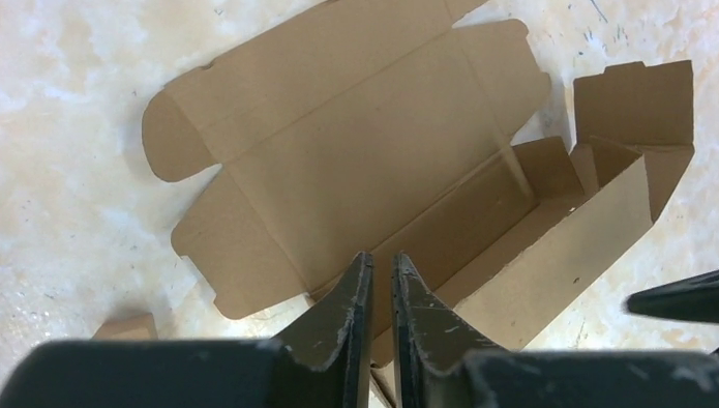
[request] Based on this photo, what's the distance between the spot at pixel (583,250) and the spot at pixel (389,79)? (Unit: centimeters) No need to be exact.
[reply] 15 cm
[request] Does the spot at pixel (474,73) fall at a range of less than 50 cm from the camera? Yes or no?
[reply] Yes
[request] Where along the depth axis is the spot at pixel (583,250), counting from the camera? (Unit: centimeters) No need to be exact.
[reply] 22 cm
[request] Measure the spot at pixel (176,119) to the spot at pixel (462,64), straight line. (Unit: centimeters) No need to be exact.
[reply] 18 cm
[request] What is the depth value of the spot at pixel (521,110)? (Unit: centimeters) No need to be exact.
[reply] 32 cm
[request] I need to know which of the spot at pixel (482,69) and the spot at pixel (176,119) is farther from the camera.
[reply] The spot at pixel (482,69)
[request] I'm wondering how far the spot at pixel (482,69) is from the spot at pixel (521,110). (Unit: centimeters) No need to be exact.
[reply] 4 cm
[request] Camera-to-spot at pixel (389,79) range? (Unit: centimeters) No need to be exact.
[reply] 28 cm
